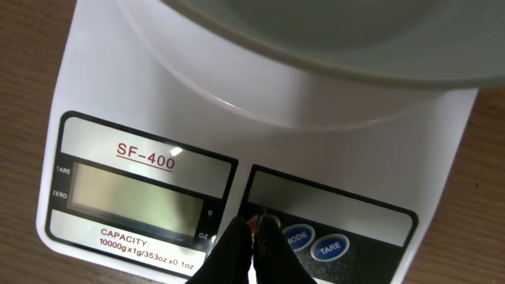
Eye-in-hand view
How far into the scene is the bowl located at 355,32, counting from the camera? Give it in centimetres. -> About 9.7cm.
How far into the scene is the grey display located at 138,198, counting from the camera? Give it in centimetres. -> About 10.0cm.
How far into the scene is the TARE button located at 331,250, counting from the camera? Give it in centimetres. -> About 10.2cm.
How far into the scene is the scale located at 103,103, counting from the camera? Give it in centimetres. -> About 9.4cm.
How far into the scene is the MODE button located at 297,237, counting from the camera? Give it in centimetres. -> About 10.1cm.
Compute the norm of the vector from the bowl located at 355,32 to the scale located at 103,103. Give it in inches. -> About 3.8in.
